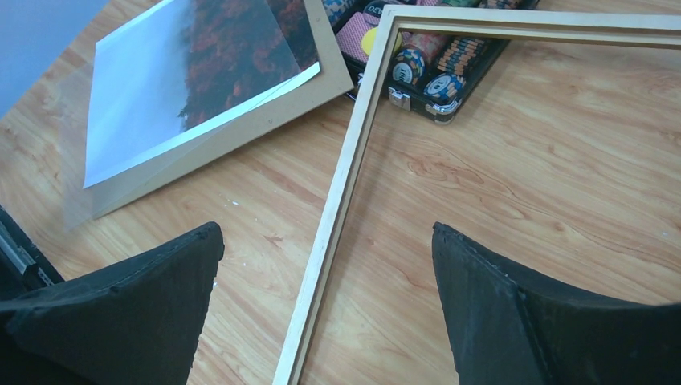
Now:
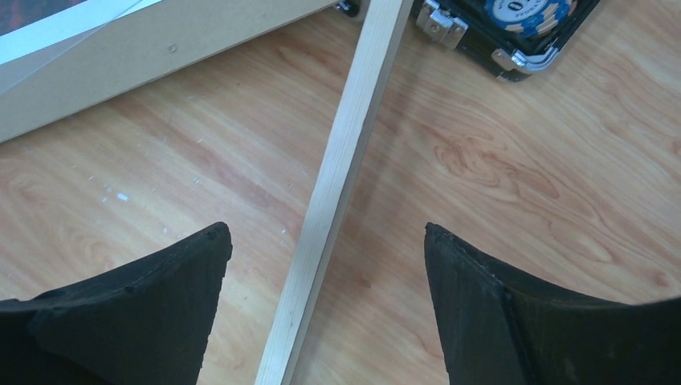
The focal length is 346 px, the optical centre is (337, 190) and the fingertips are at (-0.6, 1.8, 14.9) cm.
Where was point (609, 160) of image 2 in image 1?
[512, 159]
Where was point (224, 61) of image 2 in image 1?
[292, 131]
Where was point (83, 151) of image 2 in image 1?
[217, 181]
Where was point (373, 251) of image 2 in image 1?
[374, 222]
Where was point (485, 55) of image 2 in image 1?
[424, 110]
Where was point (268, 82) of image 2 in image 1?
[315, 138]
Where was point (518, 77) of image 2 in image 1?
[444, 119]
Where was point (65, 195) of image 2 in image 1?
[205, 204]
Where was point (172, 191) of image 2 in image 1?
[262, 197]
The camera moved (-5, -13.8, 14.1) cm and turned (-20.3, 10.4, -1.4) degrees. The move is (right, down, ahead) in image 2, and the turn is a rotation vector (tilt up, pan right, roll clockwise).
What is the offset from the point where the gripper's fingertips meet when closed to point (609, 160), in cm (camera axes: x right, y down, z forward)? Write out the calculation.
In image 1: (512, 159)
Lens distortion: small
Without the rotation = (512, 159) rotated by (20.3, -10.4, 1.4) degrees = (453, 37)
Parallax in x = 453 - 609 = -156 px
Pixels from centre = 453 - 337 = 116 px
Depth = (focal length * move right - pixels from centre * move ahead) / parallax = (346 * (-5) - 116 * 14.1) / (-156) = (-1730 - 1635.6) / (-156) = -3365.6 / (-156) = 21.6 cm
Right of the camera ~ 17.3 cm
Down from the camera ~ -1.9 cm
From the fingertips = (right, down, depth) - fingertips = (17.3, -1.9, 21.6) - (-0.6, 1.8, 14.9) = (17.9, -3.7, 6.7) cm
Between the fingers? no
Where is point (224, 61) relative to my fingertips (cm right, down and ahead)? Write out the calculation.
In image 1: (292, 131)
Lens distortion: small
Without the rotation = (292, 131) rotated by (20.3, -10.4, 1.4) degrees = (217, -18)
Parallax in y = -18 - 61 = -79 px
Pixels from centre = -18 - 190 = -208 px
Depth = (focal length * move down - pixels from centre * move ahead) / parallax = (346 * (-13.8) - (-208) * 14.1) / (-79) = (-4774.8 - (-2932.8)) / (-79) = -1842 / (-79) = 23.3 cm
Right of the camera = (x - centre x) * depth / focal length = (224 - 337) * 23.3 / 346 = -7.6 cm
Down from the camera = (y - centre y) * depth / focal length = (61 - 190) * 23.3 / 346 = -8.7 cm
From the fingertips = (right, down, depth) - fingertips = (-7.6, -8.7, 23.3) - (-0.6, 1.8, 14.9) = (-7.0, -10.5, 8.4) cm
Between the fingers? no
